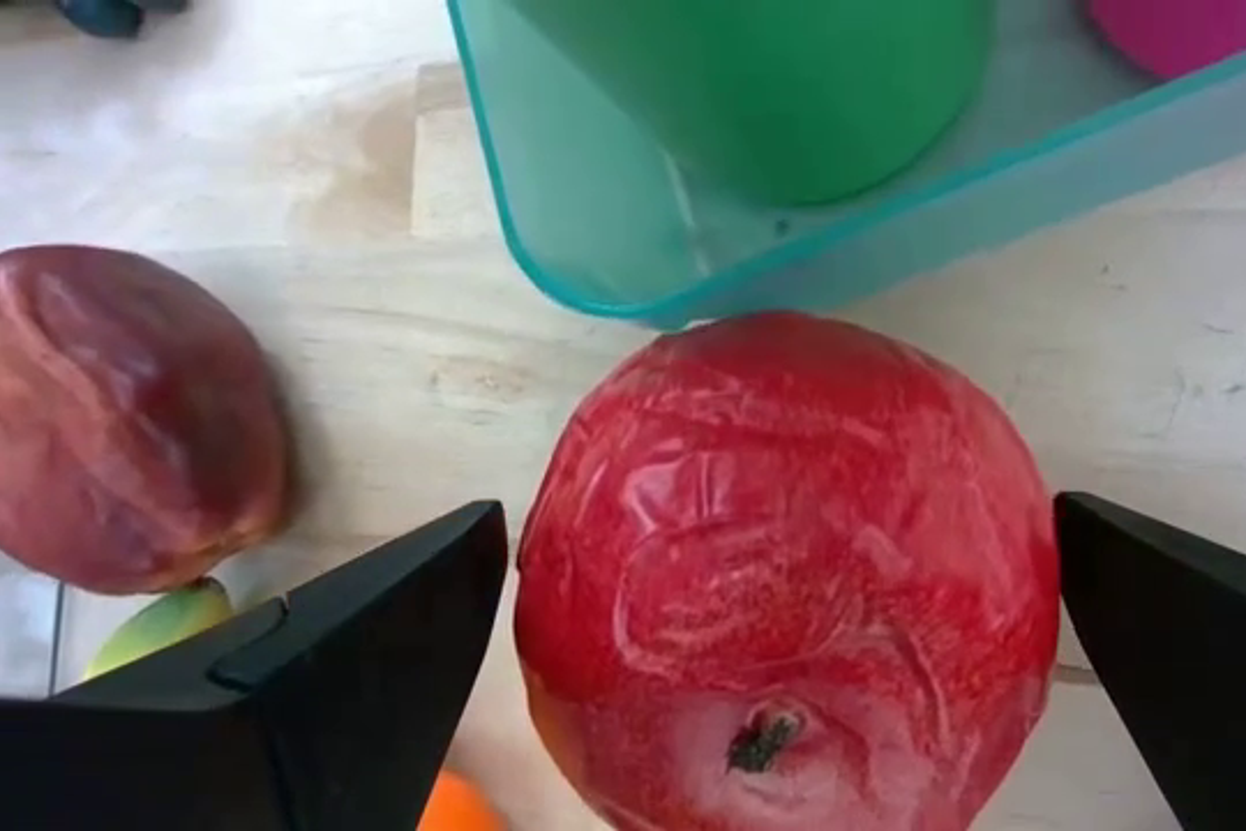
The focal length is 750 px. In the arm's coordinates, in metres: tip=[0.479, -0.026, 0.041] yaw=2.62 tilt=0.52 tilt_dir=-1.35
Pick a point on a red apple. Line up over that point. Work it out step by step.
Red apple: at (787, 575)
Spot straight below the gripper: (797, 541)
Gap right in the image ≈ 0.008 m
Gap up in the image ≈ 0.002 m
Image right, in the arm's axes = (cos(yaw), sin(yaw)) = (cos(2.62), sin(2.62)) = (-0.867, 0.498)
Image up, in the arm's axes = (-sin(yaw), cos(yaw)) = (-0.498, -0.867)
Move = gap right × image right + gap up × image up = 0.008 × (-0.867, 0.498) + 0.002 × (-0.498, -0.867) = (-0.008, 0.002) m
Goal = tip + move = (0.479, -0.026) + (-0.008, 0.002) = (0.471, -0.024) m
Distance to move = √((-0.008)² + 0.002²) = 0.008 m
Already lined up (within 0.02 m)? 0.008 < 0.02, so yes
